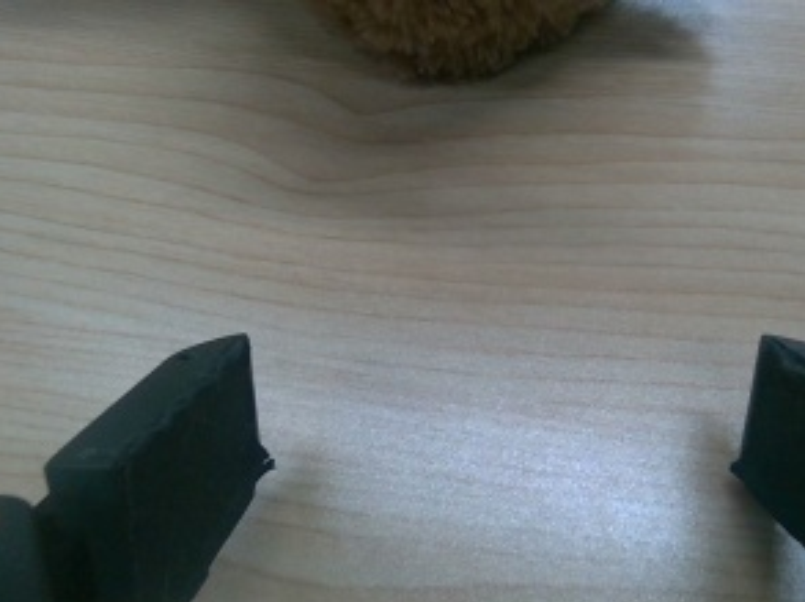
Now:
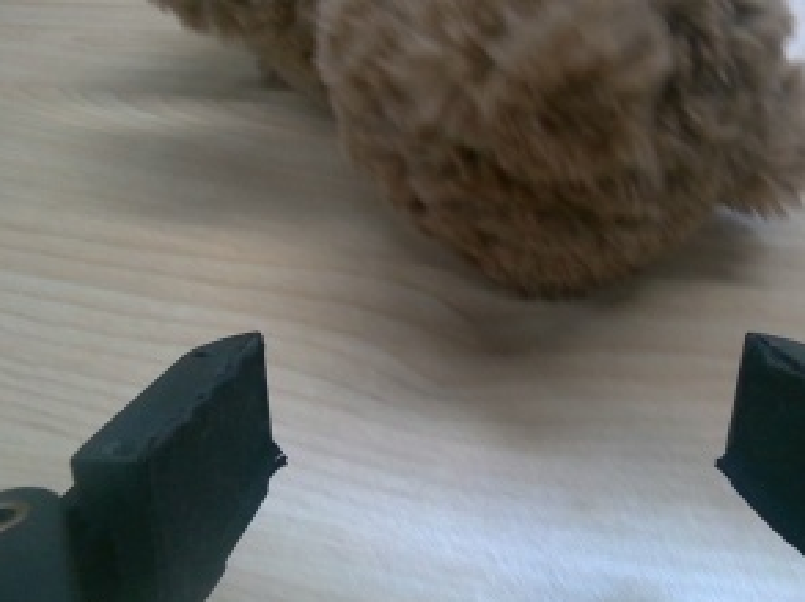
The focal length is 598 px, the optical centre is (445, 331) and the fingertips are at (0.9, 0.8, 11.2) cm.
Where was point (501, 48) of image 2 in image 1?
out of view
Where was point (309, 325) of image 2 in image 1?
[161, 127]
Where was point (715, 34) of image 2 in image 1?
out of view
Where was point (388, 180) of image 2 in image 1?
out of view
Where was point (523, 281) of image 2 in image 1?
[421, 67]
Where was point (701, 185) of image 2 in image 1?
out of view
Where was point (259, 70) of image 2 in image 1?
out of view
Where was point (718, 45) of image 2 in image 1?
out of view
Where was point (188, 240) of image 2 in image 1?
[20, 44]
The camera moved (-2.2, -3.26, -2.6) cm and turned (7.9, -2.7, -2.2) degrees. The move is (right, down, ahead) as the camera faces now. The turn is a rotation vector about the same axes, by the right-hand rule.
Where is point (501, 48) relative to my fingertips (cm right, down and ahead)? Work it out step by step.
Same point in image 1: out of view, so can't triangulate
Estimated depth ≈ 12.1 cm
Right of the camera = (x − centre x) × depth ÷ focal length = (501 − 445) × 12.1 ÷ 598 = 1.1 cm
Down from the camera = (y − centre y) × depth ÷ focal length = (48 − 331) × 12.1 ÷ 598 = -5.7 cm
Offset = (right, down, depth) − fingertips = (1.1, -5.7, 12.1) − (0.9, 0.8, 11.2) = (0.2, -6.5, 0.9) cm
Between the fingers? no
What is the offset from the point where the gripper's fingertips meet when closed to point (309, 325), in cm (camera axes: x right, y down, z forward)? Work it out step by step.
Same point in image 1: (161, 127)
Lens distortion: small
Corrected for the turn = (161, 127) rotated by (-7.9, 2.7, 2.2) degrees = (210, 209)
Shift in y = 209 − 325 = -116 px
Pixels from centre = 209 − 331 = -122 px
Depth = (focal length × move down − pixels from centre × move ahead) ÷ shift = (598 × (-3.26) − (-122) × (-2.6)) ÷ (-116) = (-1949.48 − 317.2) ÷ (-116) = -2266.68 ÷ (-116) = 19.5 cm
Right of the camera = (x − centre x) × depth ÷ focal length = (309 − 445) × 19.5 ÷ 598 = -4.4 cm
Down from the camera = (y − centre y) × depth ÷ focal length = (325 − 331) × 19.5 ÷ 598 = -0.2 cm
Offset = (right, down, depth) − fingertips = (-4.4, -0.2, 19.5) − (0.9, 0.8, 11.2) = (-5.3, -1.0, 8.3) cm
Between the fingers? no
